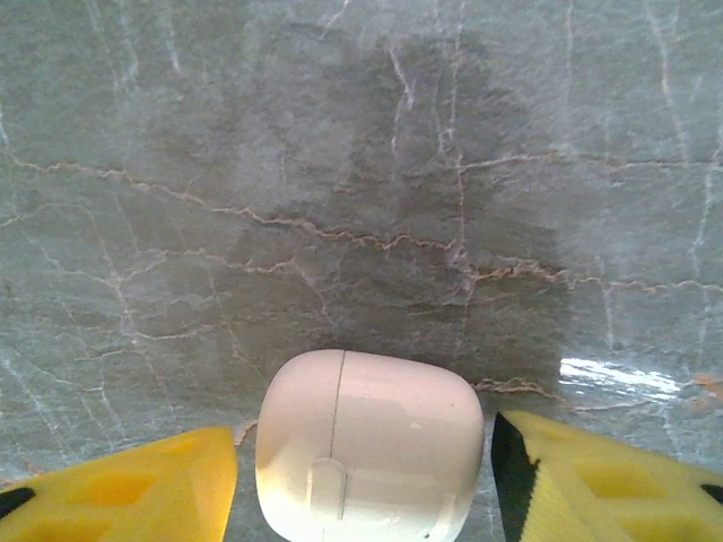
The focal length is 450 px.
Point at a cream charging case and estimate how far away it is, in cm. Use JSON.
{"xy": [369, 439], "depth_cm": 7.5}
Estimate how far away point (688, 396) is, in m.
0.094
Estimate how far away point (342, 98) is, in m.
0.079
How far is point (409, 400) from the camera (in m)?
0.078
